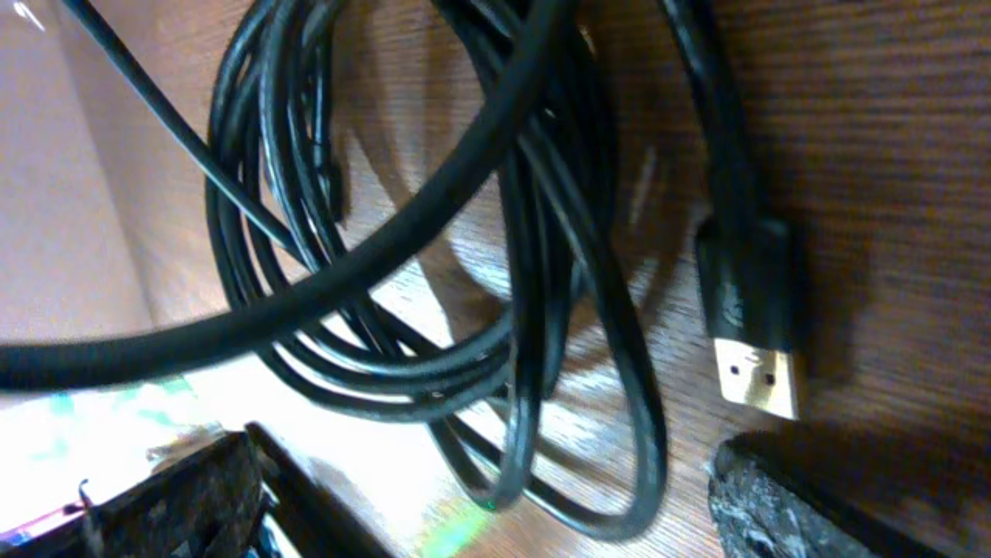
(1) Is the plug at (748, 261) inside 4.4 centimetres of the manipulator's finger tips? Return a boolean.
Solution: false
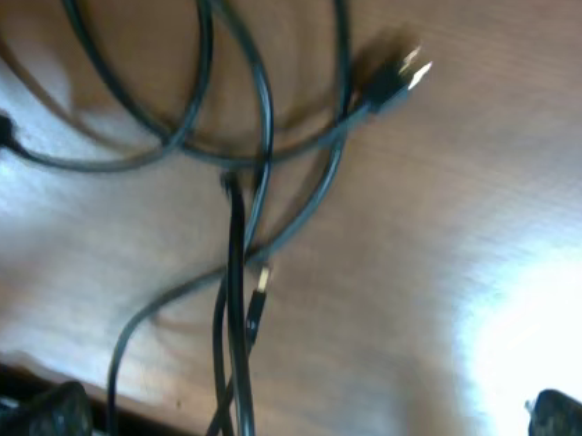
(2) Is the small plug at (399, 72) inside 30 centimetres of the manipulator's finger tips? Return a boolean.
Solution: true
